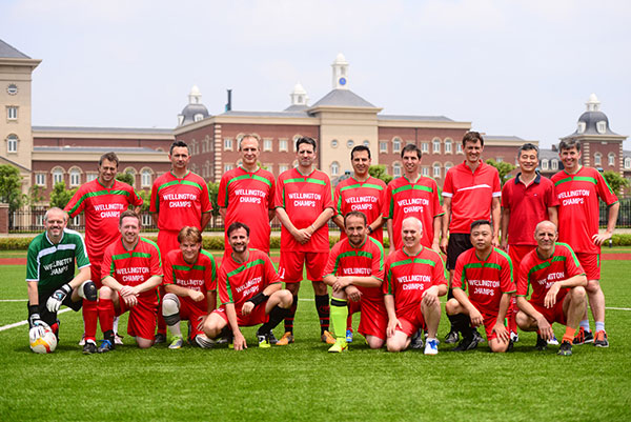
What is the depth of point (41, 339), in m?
7.62
